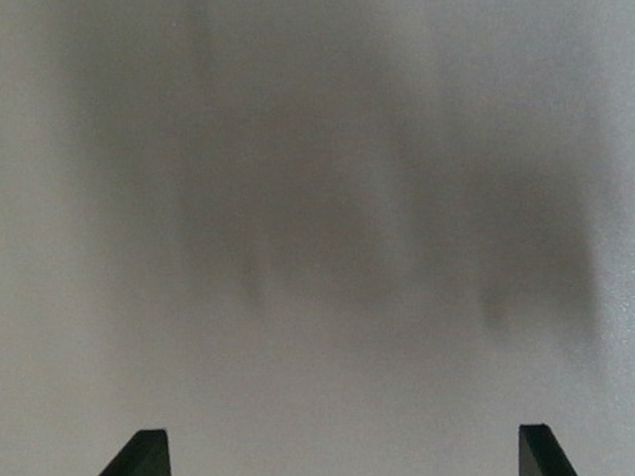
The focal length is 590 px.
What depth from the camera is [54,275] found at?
0.915ft

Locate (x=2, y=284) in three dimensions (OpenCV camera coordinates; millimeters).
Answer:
(-144, 21, 290)

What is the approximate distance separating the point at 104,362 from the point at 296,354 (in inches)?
3.64

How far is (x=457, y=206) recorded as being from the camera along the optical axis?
0.211 metres

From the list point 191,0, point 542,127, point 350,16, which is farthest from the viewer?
point 191,0

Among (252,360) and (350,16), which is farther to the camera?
(252,360)

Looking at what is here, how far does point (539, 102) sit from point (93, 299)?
8.03 inches

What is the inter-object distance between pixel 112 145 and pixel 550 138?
0.179 meters

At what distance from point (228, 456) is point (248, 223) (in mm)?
100

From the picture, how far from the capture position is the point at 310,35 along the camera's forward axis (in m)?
0.223

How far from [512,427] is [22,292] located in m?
0.223

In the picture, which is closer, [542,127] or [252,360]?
[542,127]

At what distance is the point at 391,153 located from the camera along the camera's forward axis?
0.217 metres

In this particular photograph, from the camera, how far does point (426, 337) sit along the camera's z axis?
0.722 feet

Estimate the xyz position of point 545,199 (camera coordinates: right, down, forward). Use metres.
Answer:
(0.080, -0.014, 0.199)

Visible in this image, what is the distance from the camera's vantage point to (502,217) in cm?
20.5

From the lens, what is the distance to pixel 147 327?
0.264 meters

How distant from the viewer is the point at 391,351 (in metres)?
0.226

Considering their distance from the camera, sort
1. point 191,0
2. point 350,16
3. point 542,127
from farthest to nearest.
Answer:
1. point 191,0
2. point 350,16
3. point 542,127

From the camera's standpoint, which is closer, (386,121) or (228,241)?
(386,121)

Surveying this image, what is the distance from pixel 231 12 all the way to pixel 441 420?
177mm

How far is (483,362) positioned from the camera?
8.39 inches

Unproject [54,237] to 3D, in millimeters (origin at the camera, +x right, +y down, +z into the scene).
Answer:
(-116, -1, 276)
